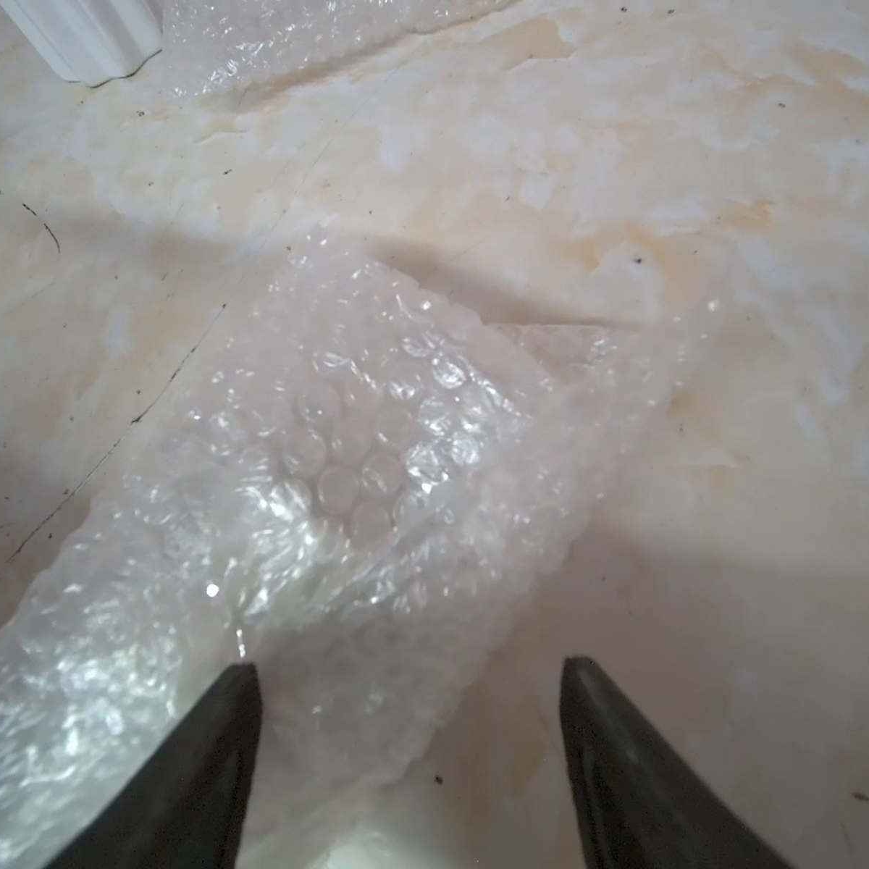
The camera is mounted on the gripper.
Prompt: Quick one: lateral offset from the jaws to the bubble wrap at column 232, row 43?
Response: left 0.086 metres

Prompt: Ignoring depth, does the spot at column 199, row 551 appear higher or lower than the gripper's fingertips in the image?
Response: higher

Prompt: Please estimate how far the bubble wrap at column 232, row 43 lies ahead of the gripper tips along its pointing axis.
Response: 0.225 metres

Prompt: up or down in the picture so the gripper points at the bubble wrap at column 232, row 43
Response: up

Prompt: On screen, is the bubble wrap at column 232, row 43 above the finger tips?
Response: yes

